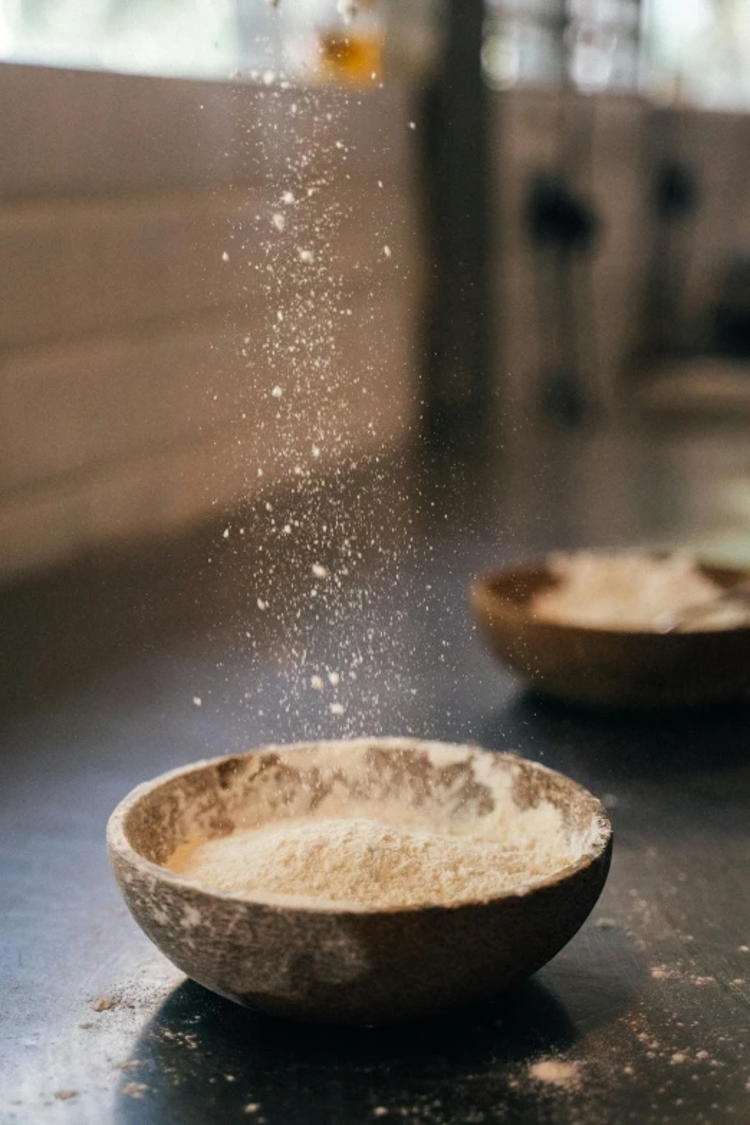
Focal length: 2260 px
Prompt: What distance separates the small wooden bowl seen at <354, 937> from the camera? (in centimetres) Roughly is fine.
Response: about 58 centimetres

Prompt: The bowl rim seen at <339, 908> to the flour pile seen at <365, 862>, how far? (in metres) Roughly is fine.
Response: about 0.05 metres

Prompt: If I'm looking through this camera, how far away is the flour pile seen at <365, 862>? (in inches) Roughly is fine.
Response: about 24 inches

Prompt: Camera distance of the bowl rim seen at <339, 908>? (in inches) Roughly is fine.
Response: about 23 inches

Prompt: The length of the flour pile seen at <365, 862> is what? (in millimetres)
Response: about 110 millimetres

